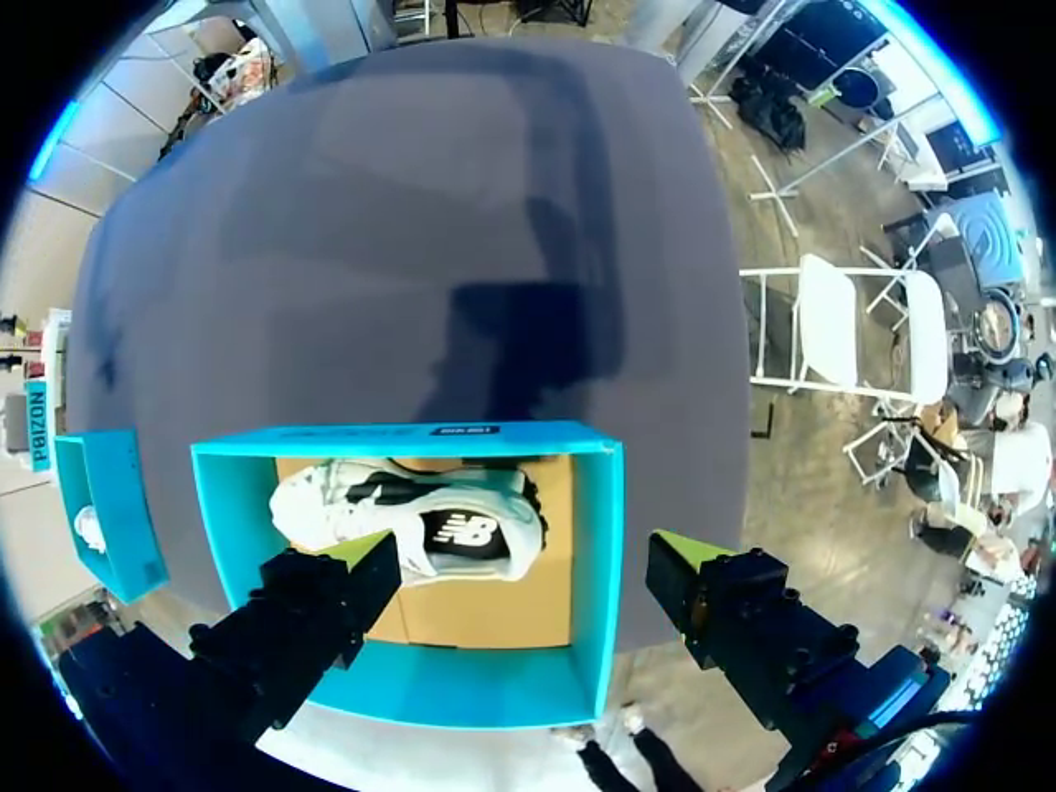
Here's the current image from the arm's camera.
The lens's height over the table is 0.362 meters.
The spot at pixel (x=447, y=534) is 0.058 meters above the table.
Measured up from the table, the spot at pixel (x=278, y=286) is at 0.000 meters.
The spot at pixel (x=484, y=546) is 0.062 meters above the table.
